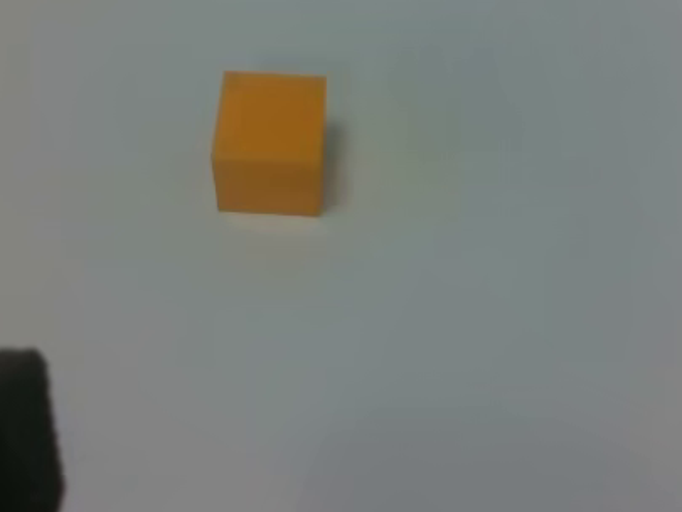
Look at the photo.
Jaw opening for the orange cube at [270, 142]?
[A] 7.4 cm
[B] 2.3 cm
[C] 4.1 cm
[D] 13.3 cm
[C]
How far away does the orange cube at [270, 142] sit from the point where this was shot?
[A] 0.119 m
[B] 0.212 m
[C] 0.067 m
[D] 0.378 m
[D]
